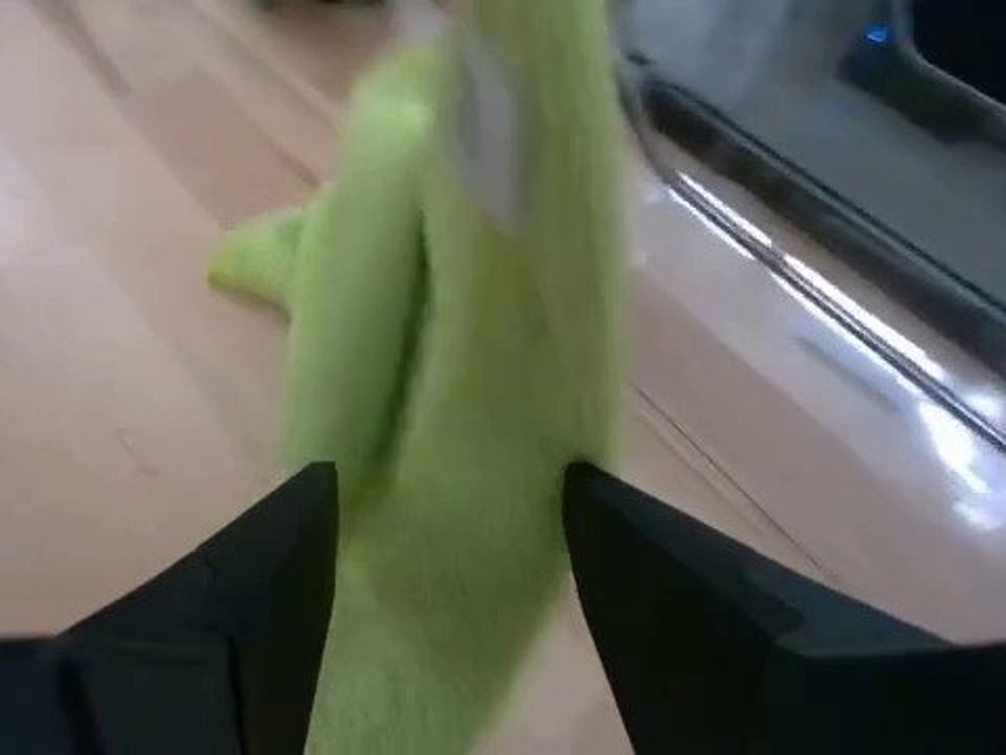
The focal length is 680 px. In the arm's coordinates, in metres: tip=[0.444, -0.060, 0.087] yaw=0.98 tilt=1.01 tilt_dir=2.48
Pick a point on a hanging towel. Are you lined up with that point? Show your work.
Hanging towel: at (453, 294)
Going straight down, the gripper lands at: (457, 528)
Offset right in the picture ≈ -0.005 m
Offset up in the picture ≈ 0.026 m
Picture right, in the arm's axes = (cos(yaw), sin(yaw)) = (cos(0.98), sin(0.98)) = (0.557, 0.830)
Picture up, in the arm's axes = (-sin(yaw), cos(yaw)) = (-0.830, 0.557)
Move = offset right × picture right + offset up × picture up = -0.005 × (0.557, 0.830) + 0.026 × (-0.830, 0.557) = (-0.024, 0.010) m
Goal = tip + move = (0.444, -0.060) + (-0.024, 0.010) = (0.420, -0.050) m
Length of the move = √((-0.024)² + 0.010²) = 0.026 m
Lined up (within 0.02 m)? 0.026 ≥ 0.02, so no
